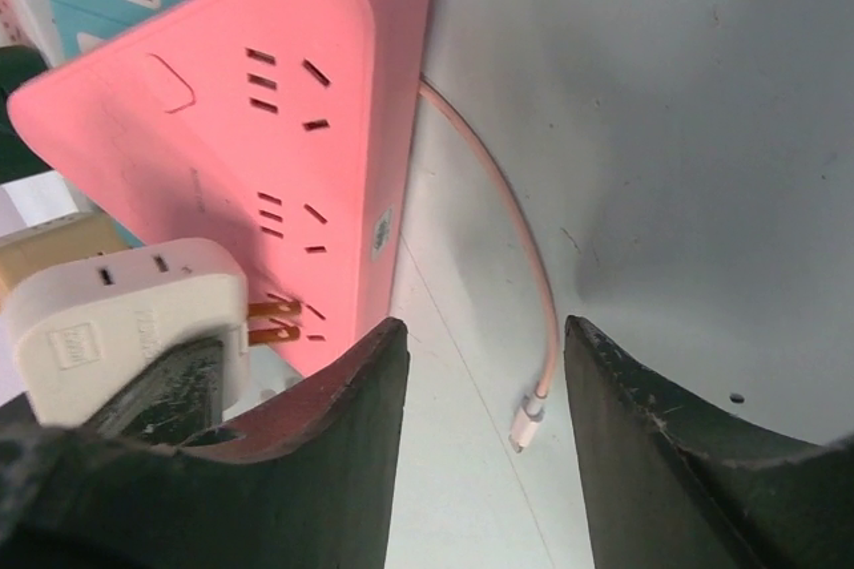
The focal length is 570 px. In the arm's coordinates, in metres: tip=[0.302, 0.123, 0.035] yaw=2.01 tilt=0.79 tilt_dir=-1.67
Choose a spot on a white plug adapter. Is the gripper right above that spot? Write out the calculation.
White plug adapter: at (108, 309)
Spot straight below the gripper: (538, 295)
Error right in the image: about -0.066 m
Error up in the image: about 0.010 m, after correcting for the viewing angle (in raw pixels, the point is below the landing spot)
Image right, in the arm's axes = (cos(yaw), sin(yaw)) = (cos(2.01), sin(2.01)) = (-0.425, 0.905)
Image up, in the arm's axes = (-sin(yaw), cos(yaw)) = (-0.905, -0.425)
Move = error right * image right + error up * image up = -0.066 * (-0.425, 0.905) + 0.010 * (-0.905, -0.425) = (0.019, -0.064) m
Goal = tip + move = (0.302, 0.123) + (0.019, -0.064) = (0.321, 0.059) m
Distance to move = sqrt(0.019^2 + (-0.064)^2) = 0.067 m
Lined up (within 0.02 m)? 0.067 >= 0.02, so no
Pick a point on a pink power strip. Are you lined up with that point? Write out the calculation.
Pink power strip: at (222, 124)
Spot straight below the gripper: (538, 295)
Error right in the image: about -0.067 m
Error up in the image: about 0.048 m
Image right, in the arm's axes = (cos(yaw), sin(yaw)) = (cos(2.01), sin(2.01)) = (-0.425, 0.905)
Image up, in the arm's axes = (-sin(yaw), cos(yaw)) = (-0.905, -0.425)
Move = error right * image right + error up * image up = -0.067 * (-0.425, 0.905) + 0.048 * (-0.905, -0.425) = (-0.015, -0.081) m
Goal = tip + move = (0.302, 0.123) + (-0.015, -0.081) = (0.287, 0.042) m
Distance to move = sqrt((-0.015)^2 + (-0.081)^2) = 0.082 m
Lined up (within 0.02 m)? 0.082 >= 0.02, so no
